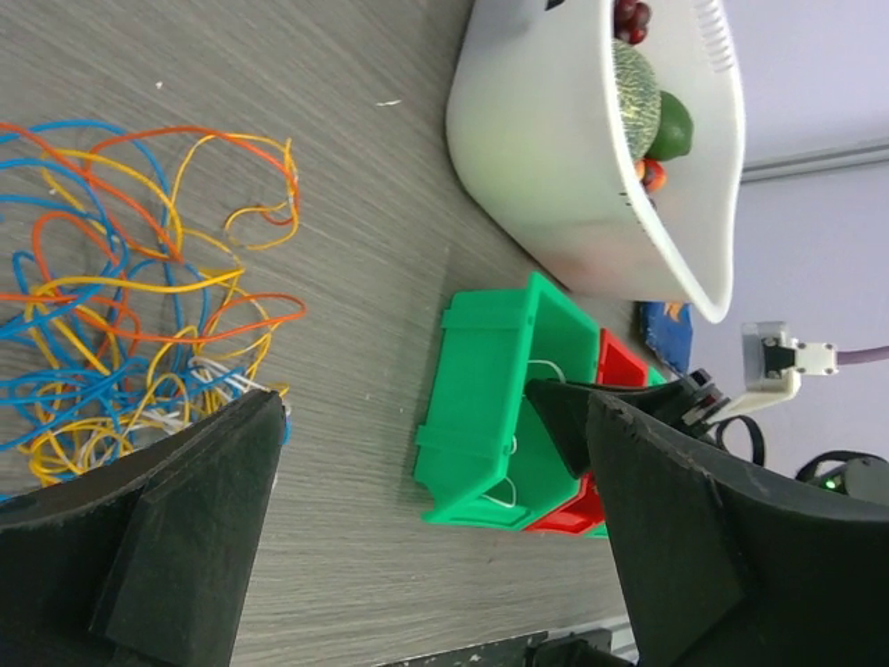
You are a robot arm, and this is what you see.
Robot self-check: advance 5.1 inches in gripper direction; still short of the white basket near (535, 131)? Yes or no?
Yes
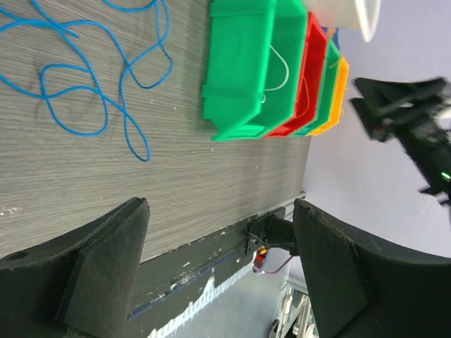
Robot self-check: advance 14 inches in gripper direction; still short of the green plastic bin near (244, 68)? Yes or no?
No
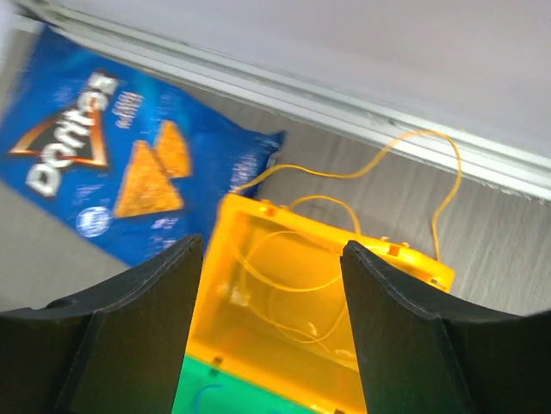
Robot self-check: advance 0.6 inches in gripper direction; still short of the glossy hard yellow bin near (270, 323)? Yes or no?
Yes
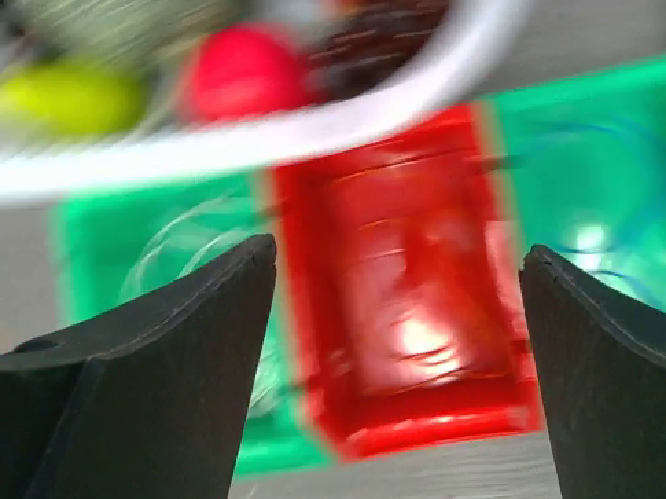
Robot self-check: advance 2 inches in gripper direction; still short of the green plastic bin near (124, 244)? Yes or no?
Yes
